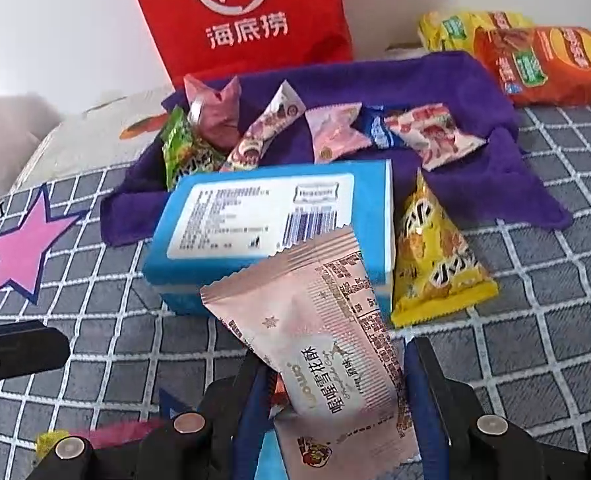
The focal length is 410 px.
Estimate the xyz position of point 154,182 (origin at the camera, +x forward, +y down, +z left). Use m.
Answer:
(0.361, -0.053, 0.132)

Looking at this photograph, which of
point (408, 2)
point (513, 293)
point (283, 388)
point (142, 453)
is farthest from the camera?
point (408, 2)

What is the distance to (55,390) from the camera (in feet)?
0.85

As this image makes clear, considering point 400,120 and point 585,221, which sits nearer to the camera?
point 585,221

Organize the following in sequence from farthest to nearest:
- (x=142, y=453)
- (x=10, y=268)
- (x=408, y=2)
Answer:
(x=408, y=2)
(x=10, y=268)
(x=142, y=453)

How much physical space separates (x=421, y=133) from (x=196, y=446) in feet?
1.02

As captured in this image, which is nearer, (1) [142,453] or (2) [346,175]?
(1) [142,453]

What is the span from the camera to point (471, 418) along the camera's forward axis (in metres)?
0.08

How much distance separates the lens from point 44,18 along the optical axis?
1.586ft

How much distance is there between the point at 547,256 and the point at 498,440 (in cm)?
22.7

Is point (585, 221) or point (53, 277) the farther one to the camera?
point (53, 277)

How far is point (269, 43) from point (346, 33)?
90 mm

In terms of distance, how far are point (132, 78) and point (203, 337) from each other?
491 millimetres

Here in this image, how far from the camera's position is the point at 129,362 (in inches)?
10.41

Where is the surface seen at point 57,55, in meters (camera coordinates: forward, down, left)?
(0.533, -0.299, 0.401)

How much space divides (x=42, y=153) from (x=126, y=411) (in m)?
0.49

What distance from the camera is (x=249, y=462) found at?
7.9cm

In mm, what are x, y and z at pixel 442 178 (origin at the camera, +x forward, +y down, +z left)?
(271, -44, -103)

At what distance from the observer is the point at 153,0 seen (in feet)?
1.25

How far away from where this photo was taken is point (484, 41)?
376 millimetres

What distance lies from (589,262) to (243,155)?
29.5 cm

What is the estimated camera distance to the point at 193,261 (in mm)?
239

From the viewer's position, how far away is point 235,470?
2.72 inches
